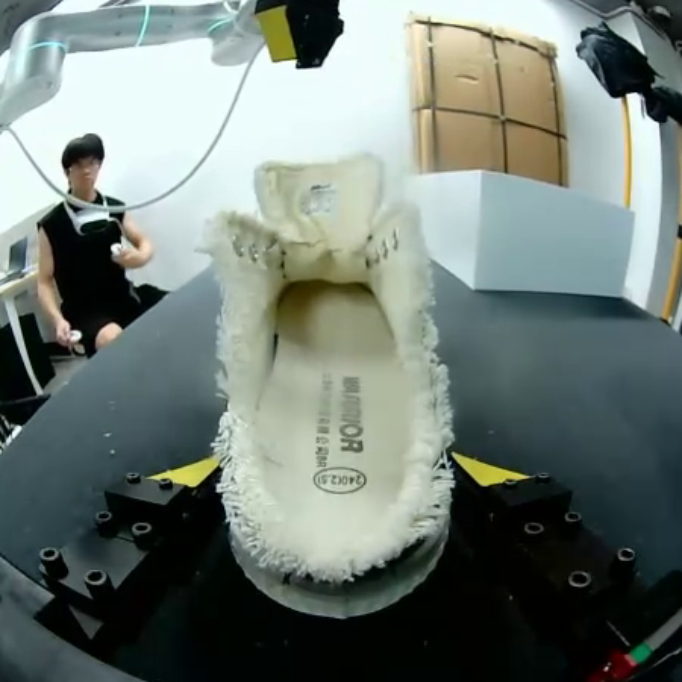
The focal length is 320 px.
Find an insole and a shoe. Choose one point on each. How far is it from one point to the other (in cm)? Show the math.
Insole: at (334, 405), depth ≈ 13.2 cm
Shoe: at (337, 481), depth ≈ 10.0 cm
Offset in the image plane ≈ 2.0 cm
Depth offset = 13.2 − 10.0 = 3.2 cm
Straight-line distance = √(offset in the image plane² + depth offset²) = √(2.0² + 3.2²) = 3.8 cm
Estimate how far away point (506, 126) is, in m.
1.074
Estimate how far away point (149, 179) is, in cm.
130.4
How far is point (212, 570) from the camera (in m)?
0.086
